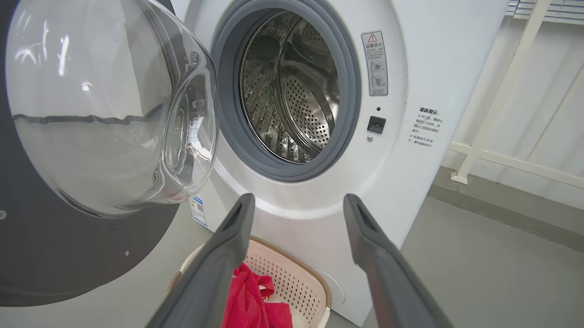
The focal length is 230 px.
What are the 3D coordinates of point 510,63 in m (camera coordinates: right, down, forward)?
(0.804, -0.360, 0.771)

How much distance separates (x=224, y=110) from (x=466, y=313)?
0.77 metres

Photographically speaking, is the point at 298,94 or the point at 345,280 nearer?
the point at 345,280

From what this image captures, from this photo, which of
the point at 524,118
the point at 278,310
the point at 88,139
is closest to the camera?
the point at 88,139

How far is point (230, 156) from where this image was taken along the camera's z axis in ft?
1.77

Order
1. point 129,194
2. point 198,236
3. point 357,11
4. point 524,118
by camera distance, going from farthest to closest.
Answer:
point 524,118 > point 198,236 > point 357,11 > point 129,194

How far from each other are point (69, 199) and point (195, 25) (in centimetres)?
39.5

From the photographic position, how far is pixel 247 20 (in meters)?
0.40

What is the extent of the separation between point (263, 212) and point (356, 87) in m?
0.33

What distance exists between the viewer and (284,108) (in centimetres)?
76.5

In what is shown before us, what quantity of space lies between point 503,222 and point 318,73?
37.39 inches

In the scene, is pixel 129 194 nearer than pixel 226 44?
Yes

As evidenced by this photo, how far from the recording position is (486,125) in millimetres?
868

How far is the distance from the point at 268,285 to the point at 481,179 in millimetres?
1134

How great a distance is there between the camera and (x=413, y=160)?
0.30 m

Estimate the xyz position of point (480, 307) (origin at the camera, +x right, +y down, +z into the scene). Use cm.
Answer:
(49.5, 37.6, 54.8)

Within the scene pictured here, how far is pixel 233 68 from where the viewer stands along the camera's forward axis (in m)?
0.49

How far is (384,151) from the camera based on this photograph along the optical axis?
0.33 m

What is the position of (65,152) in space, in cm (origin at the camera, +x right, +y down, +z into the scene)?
(-19.1, -0.8, 18.5)

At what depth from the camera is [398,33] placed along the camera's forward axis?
265 millimetres

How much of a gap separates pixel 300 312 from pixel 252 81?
0.58 meters
